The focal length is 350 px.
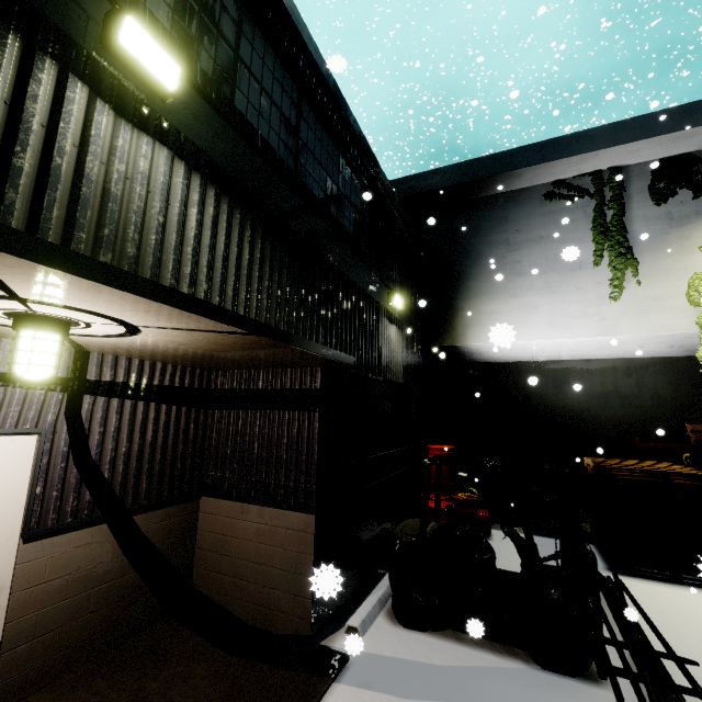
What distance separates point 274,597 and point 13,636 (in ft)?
8.40

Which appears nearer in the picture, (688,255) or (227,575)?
(227,575)

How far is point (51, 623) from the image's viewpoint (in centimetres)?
357

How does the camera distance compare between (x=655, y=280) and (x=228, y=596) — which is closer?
(x=228, y=596)

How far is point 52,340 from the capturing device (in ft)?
8.16

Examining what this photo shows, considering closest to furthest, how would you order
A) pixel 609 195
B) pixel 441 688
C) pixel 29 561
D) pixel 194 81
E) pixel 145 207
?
pixel 145 207 → pixel 194 81 → pixel 29 561 → pixel 441 688 → pixel 609 195

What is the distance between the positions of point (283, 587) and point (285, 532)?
2.14ft

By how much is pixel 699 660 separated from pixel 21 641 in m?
7.49

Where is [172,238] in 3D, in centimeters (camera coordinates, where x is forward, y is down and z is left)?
(276, -89, 140)

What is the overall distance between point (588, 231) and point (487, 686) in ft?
36.0

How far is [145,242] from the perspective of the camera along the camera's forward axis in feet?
8.37

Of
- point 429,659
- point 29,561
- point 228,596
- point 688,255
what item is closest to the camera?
point 29,561

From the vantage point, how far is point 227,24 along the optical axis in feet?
12.0

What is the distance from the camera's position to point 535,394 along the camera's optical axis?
535 inches

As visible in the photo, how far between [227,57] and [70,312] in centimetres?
312

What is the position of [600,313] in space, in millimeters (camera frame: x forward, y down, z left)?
(9727, -1049, -6915)

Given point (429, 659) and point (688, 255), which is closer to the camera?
point (429, 659)

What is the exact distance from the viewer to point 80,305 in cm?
217

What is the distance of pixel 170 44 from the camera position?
2.83m

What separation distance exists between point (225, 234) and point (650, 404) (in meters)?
14.8

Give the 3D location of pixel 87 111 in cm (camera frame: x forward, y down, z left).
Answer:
(223, -152, 168)

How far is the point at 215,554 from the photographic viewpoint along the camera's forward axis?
503 centimetres

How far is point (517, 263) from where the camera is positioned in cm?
1086
